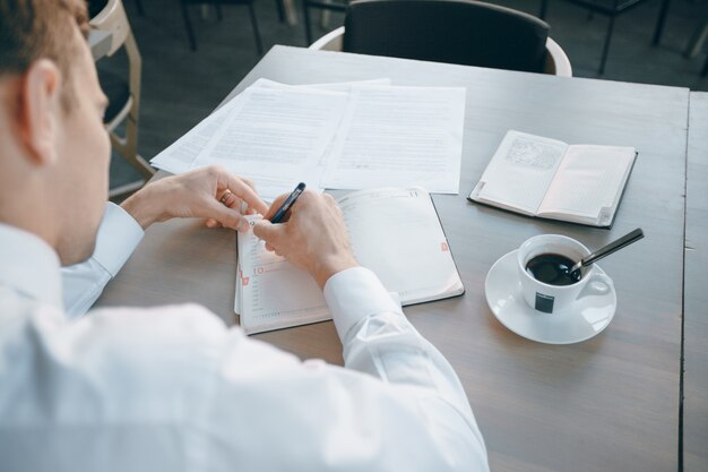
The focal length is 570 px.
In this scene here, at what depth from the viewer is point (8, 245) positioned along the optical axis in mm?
473

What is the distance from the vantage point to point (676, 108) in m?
1.08

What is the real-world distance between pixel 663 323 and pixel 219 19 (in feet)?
10.8

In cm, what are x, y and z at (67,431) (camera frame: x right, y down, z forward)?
(-19, 13, 39)

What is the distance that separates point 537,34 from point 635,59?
179cm

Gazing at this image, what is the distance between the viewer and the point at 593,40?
9.69ft

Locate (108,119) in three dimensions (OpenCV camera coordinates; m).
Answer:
(-0.73, -0.35, 1.70)

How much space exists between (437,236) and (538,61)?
679 mm

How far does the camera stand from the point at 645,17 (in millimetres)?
3084

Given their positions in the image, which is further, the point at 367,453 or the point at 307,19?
the point at 307,19

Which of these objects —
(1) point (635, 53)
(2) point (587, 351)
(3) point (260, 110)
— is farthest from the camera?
(1) point (635, 53)

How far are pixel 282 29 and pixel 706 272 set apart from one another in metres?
2.93

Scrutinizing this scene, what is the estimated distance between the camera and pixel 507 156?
1.00 m

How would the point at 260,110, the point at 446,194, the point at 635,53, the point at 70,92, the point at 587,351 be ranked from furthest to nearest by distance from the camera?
1. the point at 635,53
2. the point at 260,110
3. the point at 446,194
4. the point at 587,351
5. the point at 70,92

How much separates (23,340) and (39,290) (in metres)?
0.09

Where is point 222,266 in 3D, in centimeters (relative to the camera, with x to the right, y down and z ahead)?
(-20, 5, 87)

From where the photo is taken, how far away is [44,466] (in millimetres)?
389

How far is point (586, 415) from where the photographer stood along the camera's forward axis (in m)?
0.65

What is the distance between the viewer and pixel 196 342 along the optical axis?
429 mm

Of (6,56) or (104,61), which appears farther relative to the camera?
(104,61)

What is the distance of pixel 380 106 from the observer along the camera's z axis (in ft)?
3.71

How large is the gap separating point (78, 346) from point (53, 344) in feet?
0.05

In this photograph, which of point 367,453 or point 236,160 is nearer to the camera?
point 367,453
